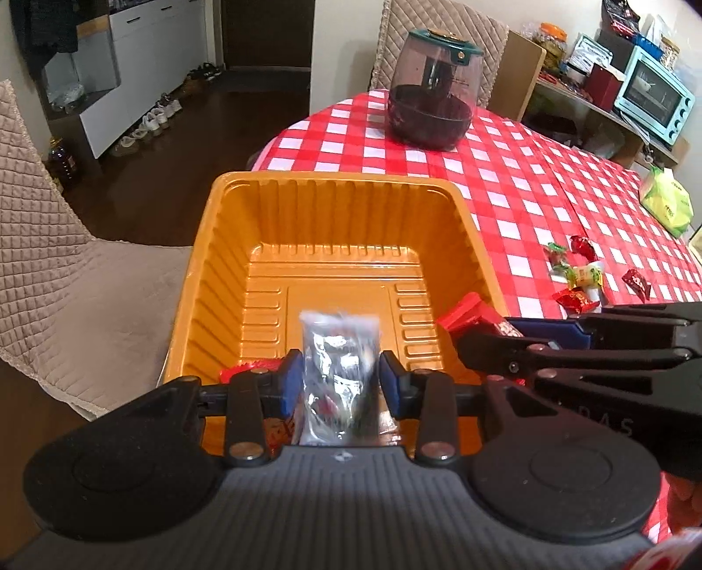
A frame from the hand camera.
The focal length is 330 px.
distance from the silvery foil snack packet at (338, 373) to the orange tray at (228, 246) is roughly 15 centimetres
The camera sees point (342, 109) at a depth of 49 centimetres.
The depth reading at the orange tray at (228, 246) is 25 centimetres.
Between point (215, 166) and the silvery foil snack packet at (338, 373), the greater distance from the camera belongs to point (215, 166).
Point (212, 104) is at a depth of 205 centimetres.
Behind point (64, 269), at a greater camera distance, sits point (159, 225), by 66 centimetres.
